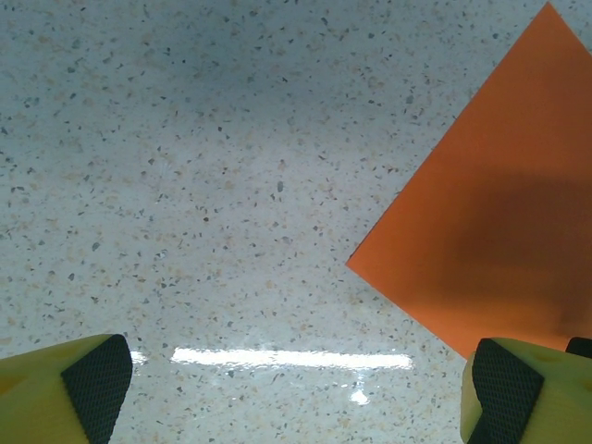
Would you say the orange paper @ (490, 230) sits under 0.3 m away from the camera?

yes

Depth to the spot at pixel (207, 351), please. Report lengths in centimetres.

It's roughly 19.2 cm from the lens.

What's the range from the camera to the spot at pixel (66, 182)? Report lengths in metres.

About 0.168 m.

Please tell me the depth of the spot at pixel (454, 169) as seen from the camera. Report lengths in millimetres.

That's 206 mm.

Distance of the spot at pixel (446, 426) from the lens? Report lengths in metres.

It's 0.229 m away.

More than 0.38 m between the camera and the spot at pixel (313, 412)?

no

